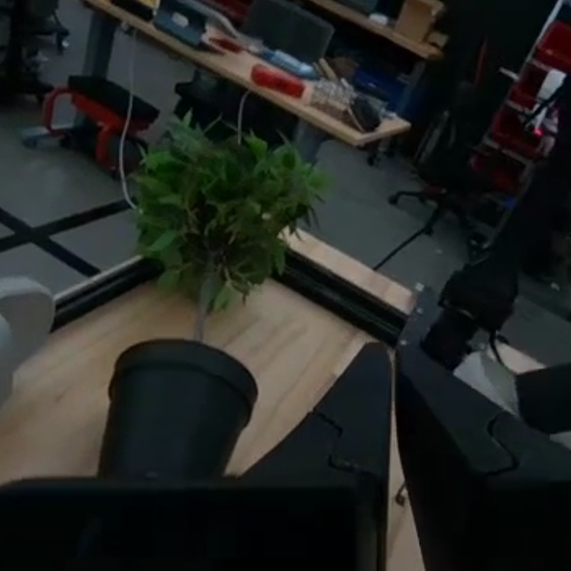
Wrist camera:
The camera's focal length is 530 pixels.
Is advancing the gripper 0.4 m too little to take its fingertips up to the small black plant pot at <183, 389>?
=> Nope.
Hey, can you tell me whether the small black plant pot at <183, 389> is to the left of the gripper?
=> Yep.
